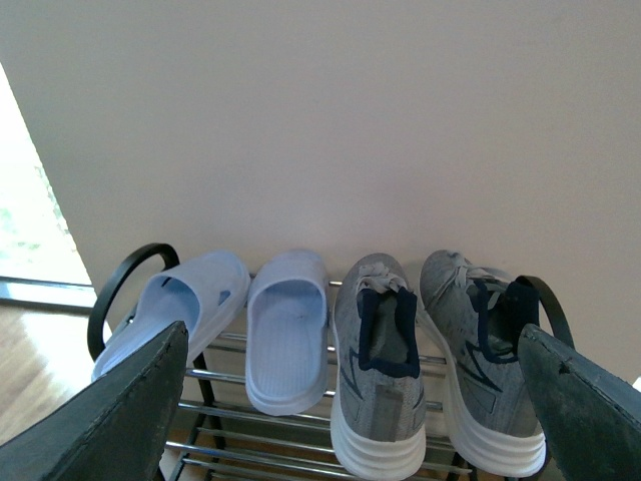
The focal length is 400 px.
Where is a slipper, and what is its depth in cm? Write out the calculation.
Position in the image: (285, 366)
Opposite edges: (248, 332), (326, 333)
Span in the image = √((326 − 248)² + (333 − 332)²) = 78 px
Actual span ≈ 7.9 cm
Depth = focal length × actual span ÷ span in the image = 400 × 7.9 ÷ 78 = 40.5 cm
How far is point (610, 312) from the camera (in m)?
0.541
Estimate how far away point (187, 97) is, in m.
0.459
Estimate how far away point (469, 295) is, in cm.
32.4
